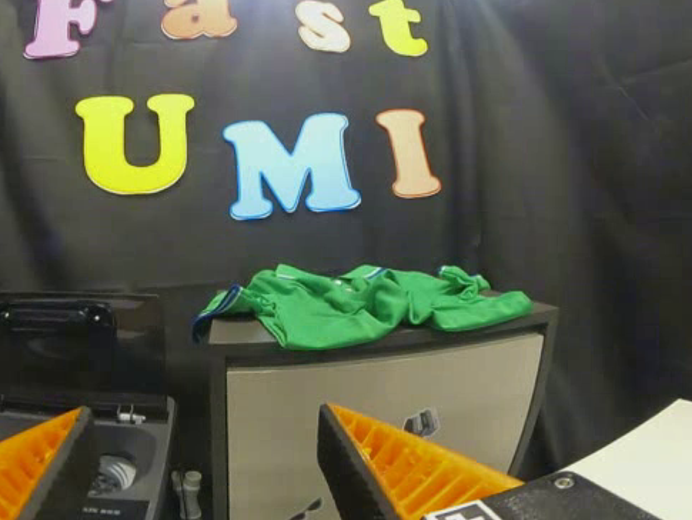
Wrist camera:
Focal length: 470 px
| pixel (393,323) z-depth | 0.45 meters |
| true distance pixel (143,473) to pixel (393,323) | 0.39 meters |
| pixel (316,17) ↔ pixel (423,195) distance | 0.73 meters |
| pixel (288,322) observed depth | 0.46 meters |
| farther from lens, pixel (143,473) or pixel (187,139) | pixel (187,139) |
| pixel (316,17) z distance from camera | 1.32 meters |
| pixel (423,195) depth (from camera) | 1.39 meters |
